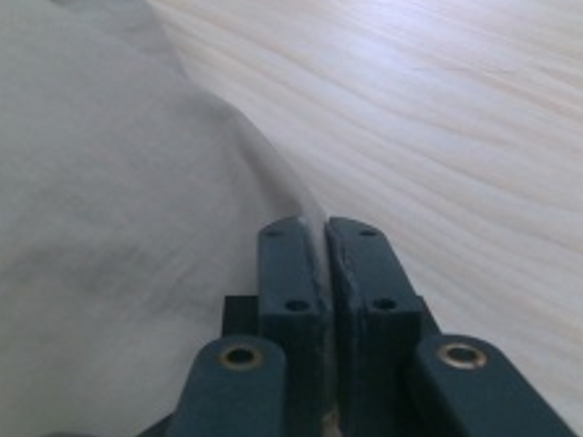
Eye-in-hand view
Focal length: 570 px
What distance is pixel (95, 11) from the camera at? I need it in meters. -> 0.267 m
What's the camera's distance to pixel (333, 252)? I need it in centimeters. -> 10.9 cm
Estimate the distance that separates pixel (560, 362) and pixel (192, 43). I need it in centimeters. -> 20.4 cm
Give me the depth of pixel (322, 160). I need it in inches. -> 8.6 in
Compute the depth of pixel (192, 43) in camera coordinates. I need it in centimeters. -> 26.9 cm
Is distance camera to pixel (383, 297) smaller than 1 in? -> no
